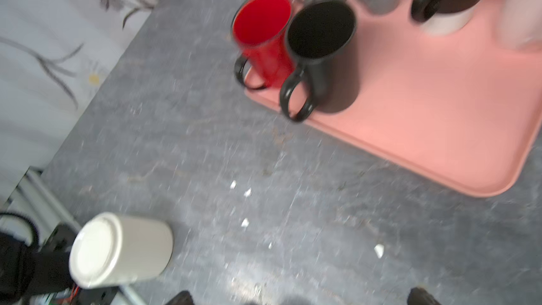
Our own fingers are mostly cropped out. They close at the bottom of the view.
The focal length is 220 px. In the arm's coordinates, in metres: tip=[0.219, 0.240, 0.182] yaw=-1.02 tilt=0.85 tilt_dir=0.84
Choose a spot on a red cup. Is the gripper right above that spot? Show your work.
Red cup: pixel (263, 16)
Going straight down, the gripper lands at: (344, 276)
Gap right in the picture ≈ -0.082 m
Gap up in the picture ≈ 0.329 m
Picture right, in the arm's axes = (cos(yaw), sin(yaw)) = (cos(-1.02), sin(-1.02)) = (0.523, -0.852)
Picture up, in the arm's axes = (-sin(yaw), cos(yaw)) = (0.852, 0.523)
Move = gap right × picture right + gap up × picture up = -0.082 × (0.523, -0.852) + 0.329 × (0.852, 0.523) = (0.237, 0.242) m
Target = tip + move = (0.219, 0.240) + (0.237, 0.242) = (0.456, 0.482) m
Distance to move = √(0.237² + 0.242²) = 0.339 m
Lined up (within 0.02 m)? 0.339 ≥ 0.02, so no
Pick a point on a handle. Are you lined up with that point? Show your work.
Handle: pixel (295, 78)
Going straight down, the gripper lands at: (344, 276)
Gap right in the picture ≈ -0.030 m
Gap up in the picture ≈ 0.199 m
Picture right, in the arm's axes = (cos(yaw), sin(yaw)) = (cos(-1.02), sin(-1.02)) = (0.523, -0.852)
Picture up, in the arm's axes = (-sin(yaw), cos(yaw)) = (0.852, 0.523)
Move = gap right × picture right + gap up × picture up = -0.030 × (0.523, -0.852) + 0.199 × (0.852, 0.523) = (0.154, 0.130) m
Target = tip + move = (0.219, 0.240) + (0.154, 0.130) = (0.373, 0.370) m
Distance to move = √(0.154² + 0.130²) = 0.202 m
Lined up (within 0.02 m)? 0.202 ≥ 0.02, so no
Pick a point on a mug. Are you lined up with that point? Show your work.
Mug: pixel (320, 32)
Going straight down, the gripper lands at: (344, 276)
Gap right in the picture ≈ 0.000 m
Gap up in the picture ≈ 0.267 m
Picture right, in the arm's axes = (cos(yaw), sin(yaw)) = (cos(-1.02), sin(-1.02)) = (0.523, -0.852)
Picture up, in the arm's axes = (-sin(yaw), cos(yaw)) = (0.852, 0.523)
Move = gap right × picture right + gap up × picture up = 0.000 × (0.523, -0.852) + 0.267 × (0.852, 0.523) = (0.227, 0.140) m
Target = tip + move = (0.219, 0.240) + (0.227, 0.140) = (0.446, 0.380) m
Distance to move = √(0.227² + 0.140²) = 0.267 m
Lined up (within 0.02 m)? 0.267 ≥ 0.02, so no
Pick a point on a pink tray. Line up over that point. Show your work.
Pink tray: pixel (447, 111)
Going straight down, the gripper lands at: (344, 276)
Gap right in the picture ≈ 0.139 m
Gap up in the picture ≈ 0.176 m
Picture right, in the arm's axes = (cos(yaw), sin(yaw)) = (cos(-1.02), sin(-1.02)) = (0.523, -0.852)
Picture up, in the arm's axes = (-sin(yaw), cos(yaw)) = (0.852, 0.523)
Move = gap right × picture right + gap up × picture up = 0.139 × (0.523, -0.852) + 0.176 × (0.852, 0.523) = (0.223, -0.026) m
Target = tip + move = (0.219, 0.240) + (0.223, -0.026) = (0.442, 0.214) m
Distance to move = √(0.223² + (-0.026)²) = 0.225 m
Lined up already (within 0.02 m)? 0.225 ≥ 0.02, so no
